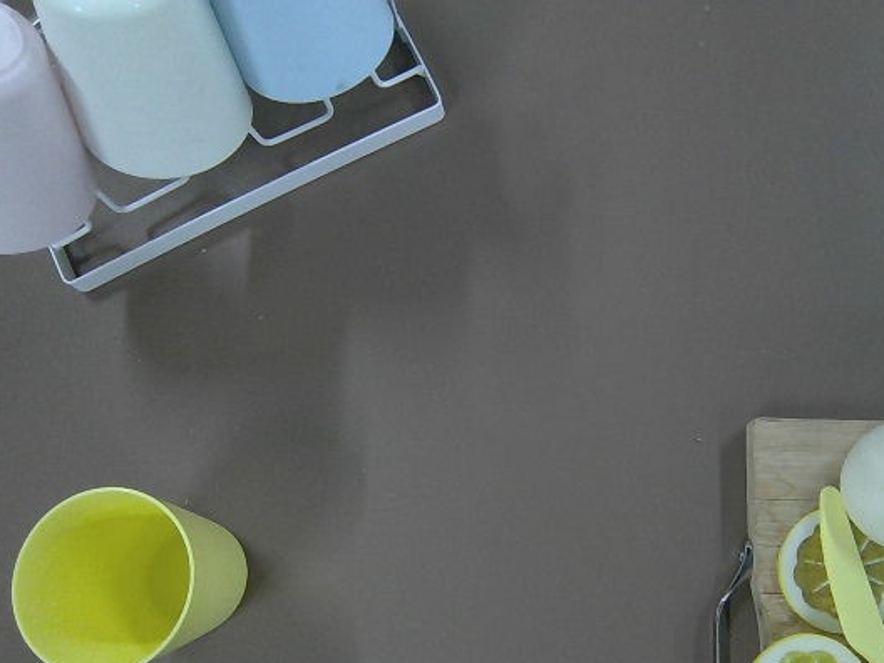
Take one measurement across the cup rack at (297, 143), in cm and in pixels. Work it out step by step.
True span ~ 23.2 cm
Edge pixels: (51, 252), (421, 58)
Span in pixels = sqrt((421 - 51)**2 + (252 - 58)**2) = 418 px
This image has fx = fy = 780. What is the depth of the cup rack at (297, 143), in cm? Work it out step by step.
Depth = focal length * true span / span in pixels = 780 * 23.2 / 418 = 43.3 cm
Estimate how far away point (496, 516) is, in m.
0.395
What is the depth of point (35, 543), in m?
0.321
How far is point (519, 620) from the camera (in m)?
0.385
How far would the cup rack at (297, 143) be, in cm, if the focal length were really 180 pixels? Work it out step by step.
Depth = focal length * true span / span in pixels = 180 * 23.2 / 418 = 10.0 cm
